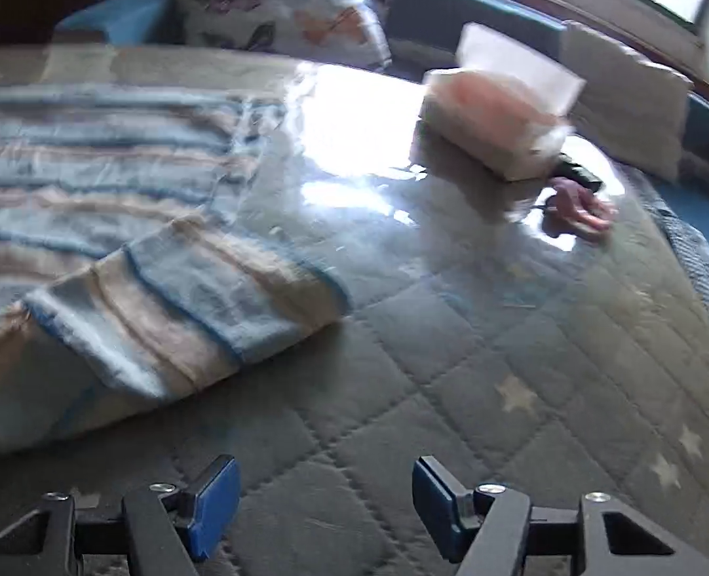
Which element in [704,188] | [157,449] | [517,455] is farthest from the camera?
[704,188]

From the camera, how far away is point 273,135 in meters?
0.448

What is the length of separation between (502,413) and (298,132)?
1.118 feet

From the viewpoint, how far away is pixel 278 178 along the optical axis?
38.3 centimetres

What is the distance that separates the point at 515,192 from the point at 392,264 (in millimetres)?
197

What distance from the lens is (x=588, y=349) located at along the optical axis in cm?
29.1

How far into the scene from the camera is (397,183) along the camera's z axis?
1.355ft

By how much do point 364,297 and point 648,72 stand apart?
1.789 meters

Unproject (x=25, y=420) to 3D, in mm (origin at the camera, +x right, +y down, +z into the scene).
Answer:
(-138, 52, 165)

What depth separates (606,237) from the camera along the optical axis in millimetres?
424

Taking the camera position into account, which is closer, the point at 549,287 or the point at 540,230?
the point at 549,287

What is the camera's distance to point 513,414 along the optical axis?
0.238 metres

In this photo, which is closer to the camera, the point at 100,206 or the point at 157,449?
the point at 157,449

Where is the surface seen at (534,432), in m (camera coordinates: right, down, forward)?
(0.094, 0.072, 0.231)

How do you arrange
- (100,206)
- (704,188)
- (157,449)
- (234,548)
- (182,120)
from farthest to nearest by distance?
(704,188)
(182,120)
(100,206)
(157,449)
(234,548)

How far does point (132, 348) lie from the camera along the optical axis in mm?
199

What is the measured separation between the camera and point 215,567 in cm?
15.2

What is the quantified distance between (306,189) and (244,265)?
14.6cm

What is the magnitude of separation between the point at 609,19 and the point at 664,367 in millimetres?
2434

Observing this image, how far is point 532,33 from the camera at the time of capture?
1.530 meters

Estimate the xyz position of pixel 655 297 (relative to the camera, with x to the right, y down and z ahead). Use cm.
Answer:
(26.1, 0.1, 36.4)

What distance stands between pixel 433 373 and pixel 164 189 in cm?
23.8

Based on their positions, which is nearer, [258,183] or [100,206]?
[100,206]
